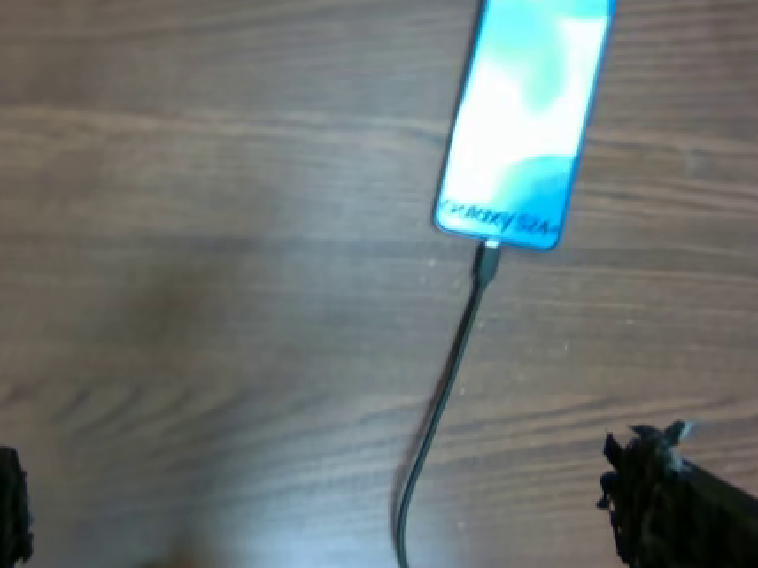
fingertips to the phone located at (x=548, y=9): 33 cm
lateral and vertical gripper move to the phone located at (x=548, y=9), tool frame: right 14 cm; up 6 cm
